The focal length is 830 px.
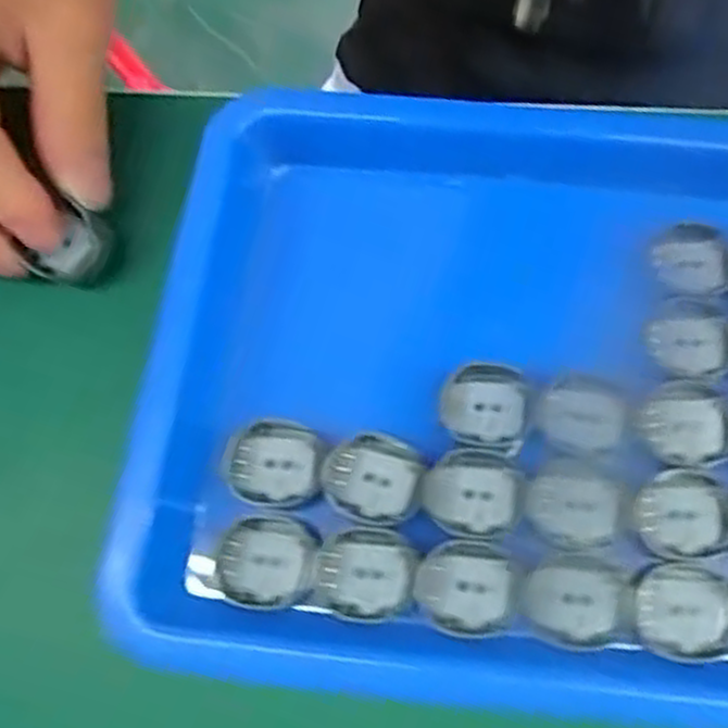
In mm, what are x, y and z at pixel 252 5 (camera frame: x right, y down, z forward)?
(-160, -520, 1186)

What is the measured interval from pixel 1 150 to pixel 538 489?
0.616ft

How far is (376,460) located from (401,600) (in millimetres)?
40

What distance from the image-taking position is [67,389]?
0.34 meters

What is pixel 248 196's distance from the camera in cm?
26.7

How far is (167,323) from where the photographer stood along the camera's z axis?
0.25 m

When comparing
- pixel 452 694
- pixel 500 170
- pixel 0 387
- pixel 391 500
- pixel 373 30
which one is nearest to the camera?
pixel 452 694

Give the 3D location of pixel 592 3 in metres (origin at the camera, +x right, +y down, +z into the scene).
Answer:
(0.100, -0.158, 0.341)

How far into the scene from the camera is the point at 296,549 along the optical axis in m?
0.25

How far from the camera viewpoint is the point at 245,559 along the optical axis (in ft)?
0.81

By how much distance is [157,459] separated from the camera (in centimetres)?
24.7

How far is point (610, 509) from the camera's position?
0.24m

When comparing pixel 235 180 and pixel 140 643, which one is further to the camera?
pixel 235 180

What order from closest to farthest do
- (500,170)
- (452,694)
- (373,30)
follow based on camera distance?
(452,694)
(500,170)
(373,30)

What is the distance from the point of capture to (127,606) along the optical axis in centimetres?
23.7

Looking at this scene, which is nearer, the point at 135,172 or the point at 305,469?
the point at 305,469

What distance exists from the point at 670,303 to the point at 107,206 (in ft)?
0.61

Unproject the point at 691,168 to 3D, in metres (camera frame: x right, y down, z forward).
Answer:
(0.109, -0.065, 0.260)

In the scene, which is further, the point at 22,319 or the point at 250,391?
the point at 22,319

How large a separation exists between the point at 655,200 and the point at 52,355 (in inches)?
9.17

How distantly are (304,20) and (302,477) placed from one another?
1135mm

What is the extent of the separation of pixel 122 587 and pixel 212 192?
117 millimetres

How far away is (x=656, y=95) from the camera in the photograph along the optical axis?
369 millimetres
